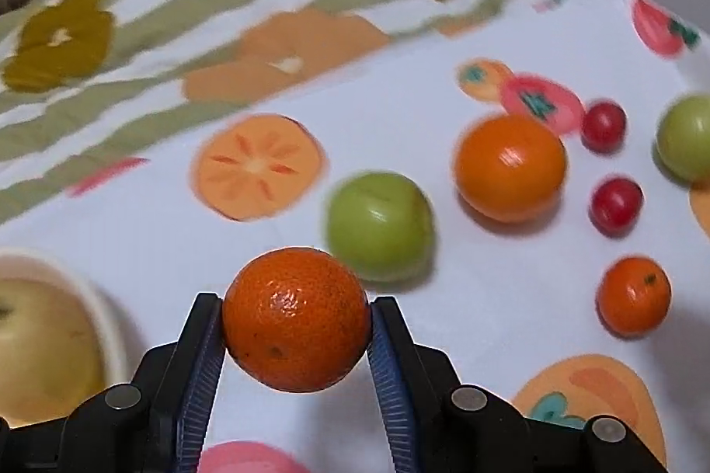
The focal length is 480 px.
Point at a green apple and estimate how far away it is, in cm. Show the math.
Position in the image: (377, 226)
Edges: (324, 231), (436, 231)
Size in pixels = 436 − 324 = 112 px
Physical size ≈ 5.2 cm
Depth = focal length × physical size ÷ size in pixels = 480 × 5.2 ÷ 112 = 22.3 cm
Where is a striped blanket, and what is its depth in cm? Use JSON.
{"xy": [69, 61], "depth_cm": 74.9}
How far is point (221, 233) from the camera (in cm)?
26.7
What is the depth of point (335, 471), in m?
0.177
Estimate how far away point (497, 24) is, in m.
0.356
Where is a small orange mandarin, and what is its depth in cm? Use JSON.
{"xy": [296, 319], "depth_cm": 10.3}
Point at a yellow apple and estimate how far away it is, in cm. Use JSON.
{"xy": [30, 349], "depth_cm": 17.2}
